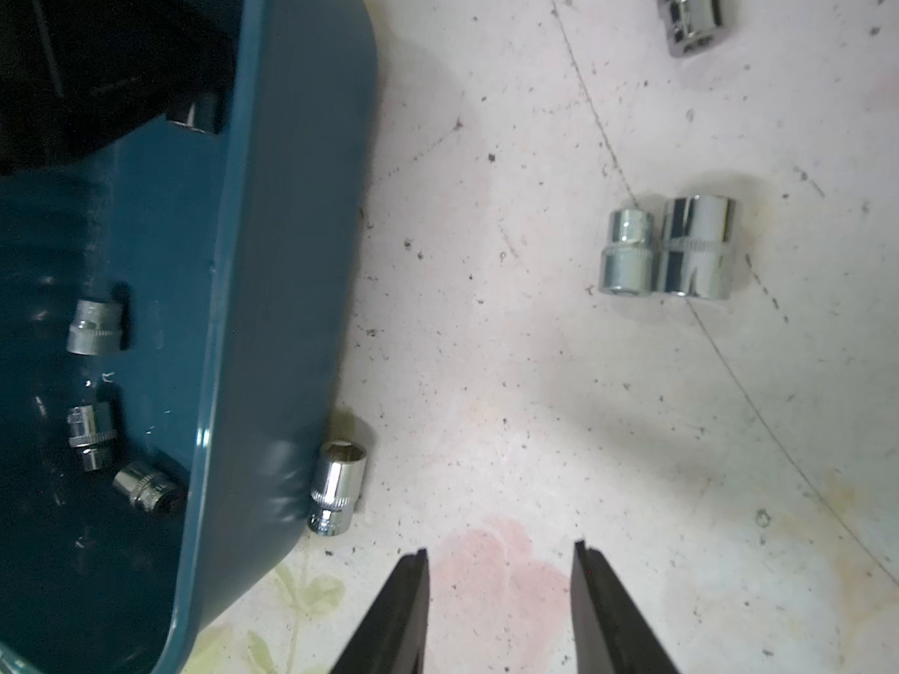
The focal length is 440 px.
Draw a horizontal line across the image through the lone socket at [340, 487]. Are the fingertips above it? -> No.
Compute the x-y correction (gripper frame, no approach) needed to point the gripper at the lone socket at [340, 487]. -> It's 5.8 centimetres left and 3.3 centimetres down.
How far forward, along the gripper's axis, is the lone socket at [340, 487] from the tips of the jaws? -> Approximately 5.7 centimetres.
